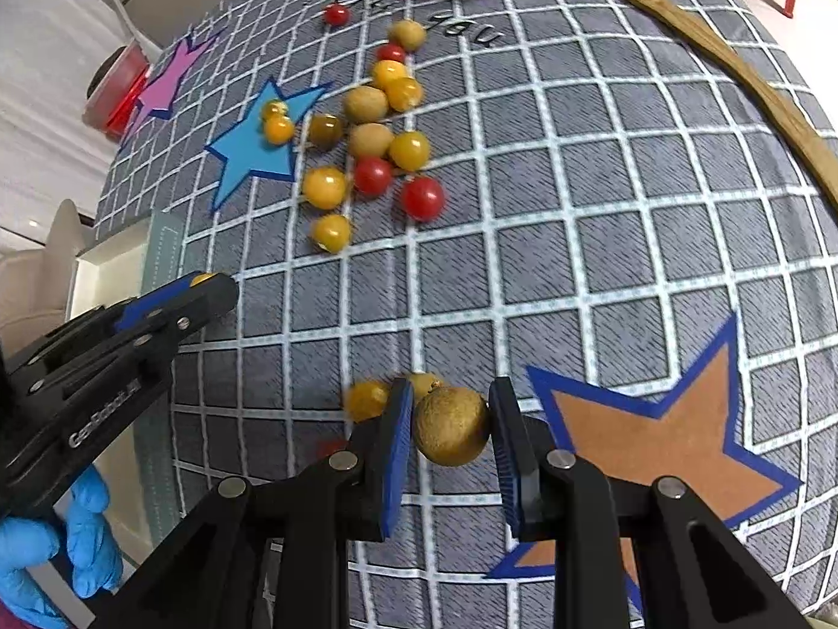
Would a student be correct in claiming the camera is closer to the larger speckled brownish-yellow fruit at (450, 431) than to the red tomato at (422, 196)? Yes.
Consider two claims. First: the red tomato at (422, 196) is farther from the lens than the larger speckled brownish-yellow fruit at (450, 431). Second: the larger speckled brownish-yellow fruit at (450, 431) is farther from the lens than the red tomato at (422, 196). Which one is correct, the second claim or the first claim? The first claim.
